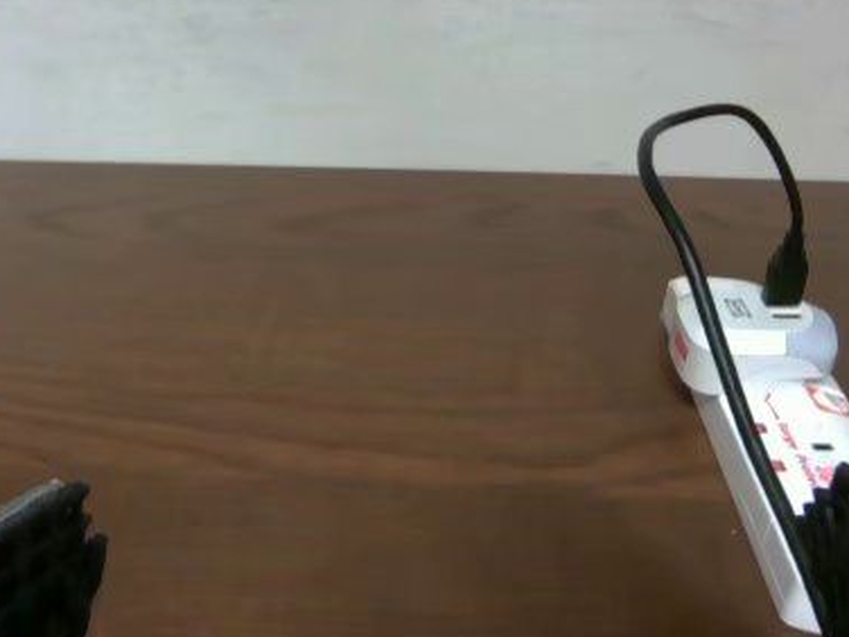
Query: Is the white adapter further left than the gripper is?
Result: no
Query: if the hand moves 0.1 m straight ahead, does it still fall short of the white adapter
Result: yes
